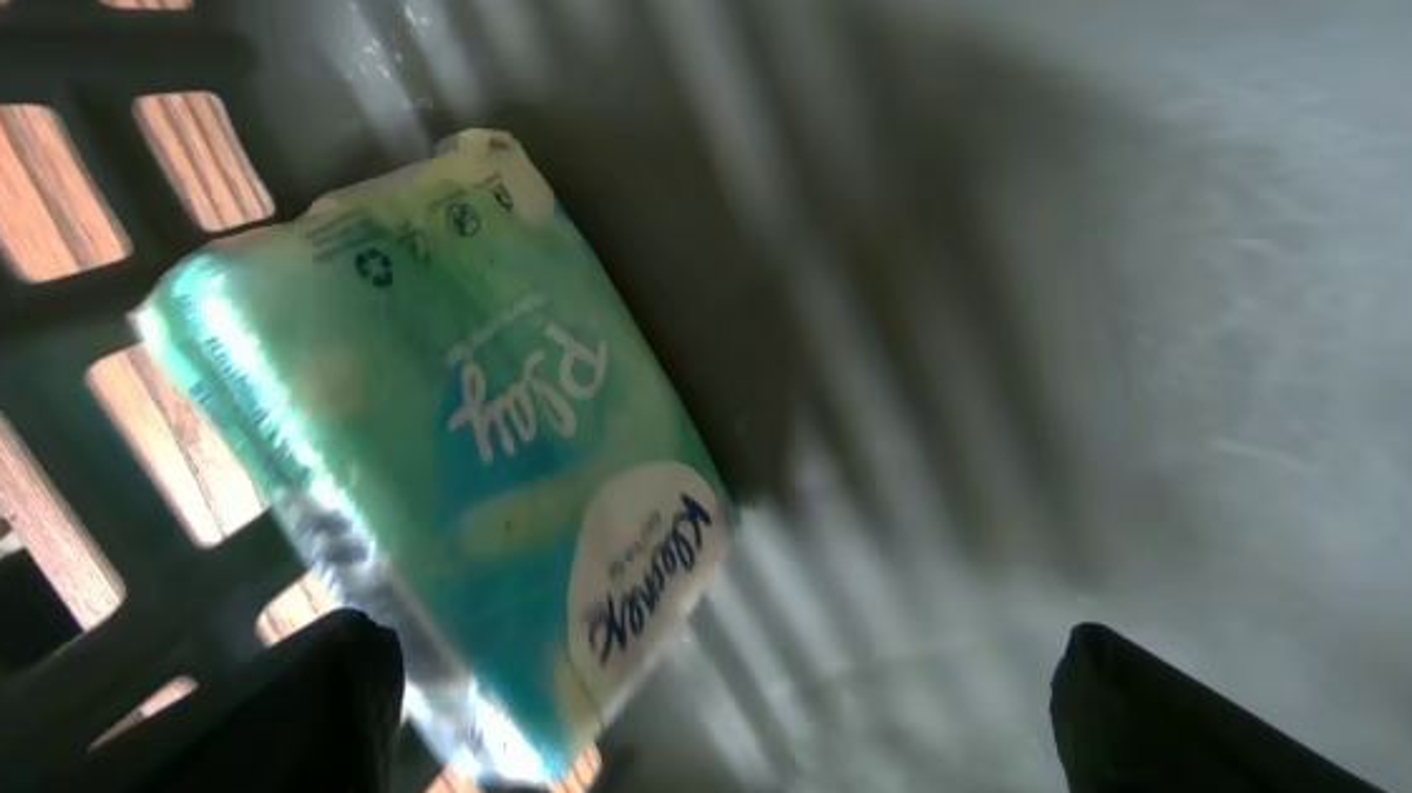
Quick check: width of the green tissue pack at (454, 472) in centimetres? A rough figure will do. 7 centimetres
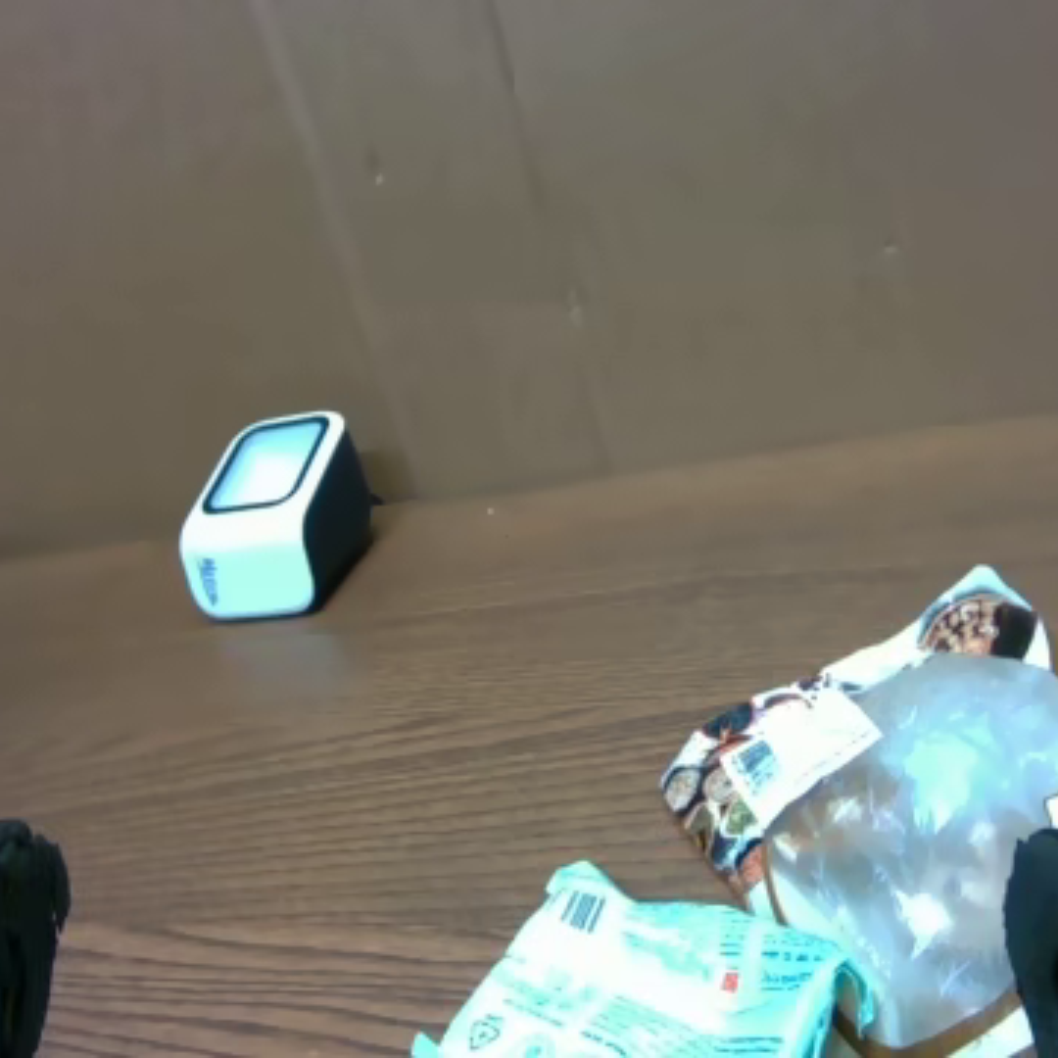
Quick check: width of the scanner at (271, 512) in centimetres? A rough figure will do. 12 centimetres
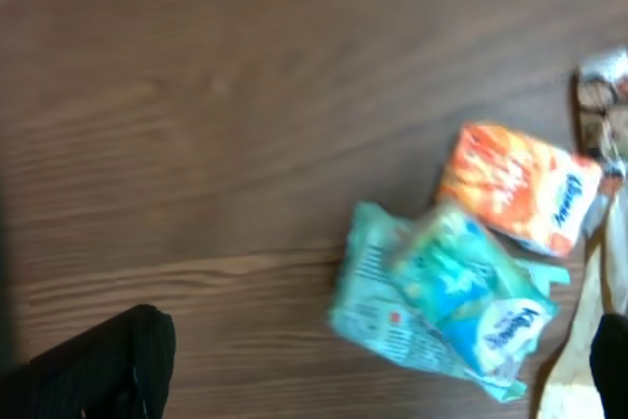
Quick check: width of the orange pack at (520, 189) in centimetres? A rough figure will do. 5 centimetres
